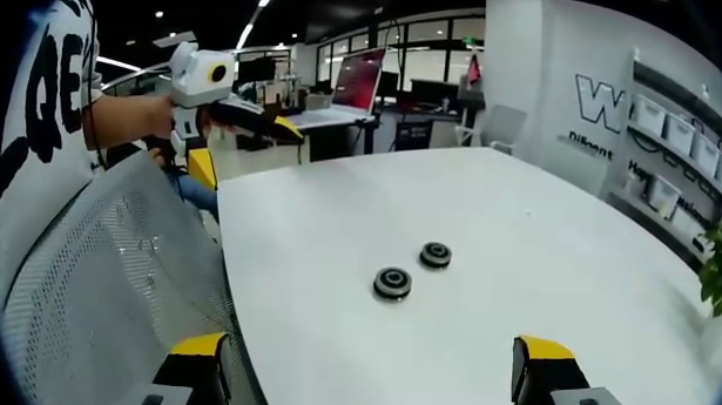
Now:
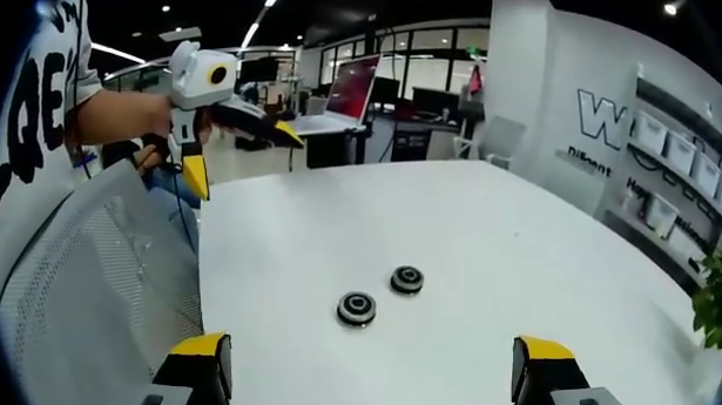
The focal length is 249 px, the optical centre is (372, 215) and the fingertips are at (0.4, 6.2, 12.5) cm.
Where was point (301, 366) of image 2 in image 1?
[343, 343]
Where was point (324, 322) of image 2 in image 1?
[362, 296]
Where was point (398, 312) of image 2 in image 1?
[431, 287]
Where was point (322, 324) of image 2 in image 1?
[360, 299]
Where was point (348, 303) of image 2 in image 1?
[384, 278]
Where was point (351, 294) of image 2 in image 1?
[386, 269]
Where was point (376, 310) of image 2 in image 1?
[411, 284]
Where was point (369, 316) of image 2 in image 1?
[405, 290]
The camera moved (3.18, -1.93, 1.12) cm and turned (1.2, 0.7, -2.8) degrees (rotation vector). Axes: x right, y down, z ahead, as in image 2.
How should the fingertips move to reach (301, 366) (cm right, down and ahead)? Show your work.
In image 1: (343, 343)
Lens distortion: too large to triangulate
Depth ≈ 20.1 cm
Right of the camera ≈ -6.9 cm
Down from the camera ≈ 14.6 cm
Offset = (right, down, depth) - fingertips = (-6.9, 14.6, 20.1) - (0.4, 6.2, 12.5) = (-7.3, 8.4, 7.6) cm
If I closed now, would that point be between the fingertips? no
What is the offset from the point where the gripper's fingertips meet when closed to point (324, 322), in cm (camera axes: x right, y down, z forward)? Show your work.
In image 1: (362, 296)
Lens distortion: too large to triangulate
Depth ≈ 25.5 cm
Right of the camera ≈ -5.3 cm
Down from the camera ≈ 11.9 cm
Offset = (right, down, depth) - fingertips = (-5.3, 11.9, 25.5) - (0.4, 6.2, 12.5) = (-5.7, 5.7, 13.0) cm
If I closed now, would that point be between the fingertips? no
